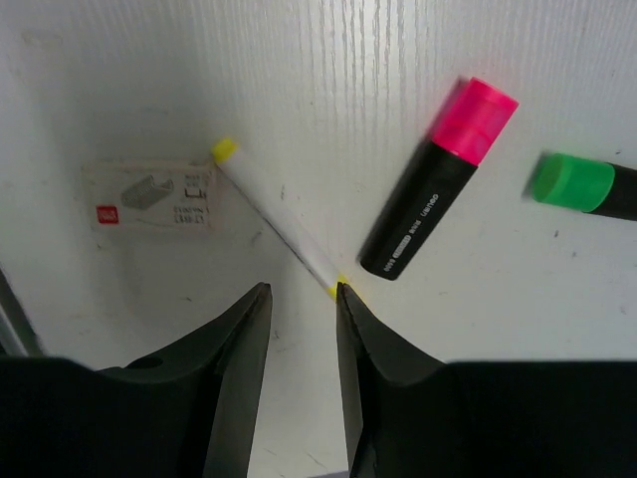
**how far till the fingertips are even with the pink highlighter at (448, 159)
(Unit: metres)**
0.062

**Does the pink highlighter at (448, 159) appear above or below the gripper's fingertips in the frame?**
above

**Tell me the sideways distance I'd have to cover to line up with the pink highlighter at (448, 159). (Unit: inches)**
2.6 right

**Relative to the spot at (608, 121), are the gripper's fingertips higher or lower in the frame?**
lower

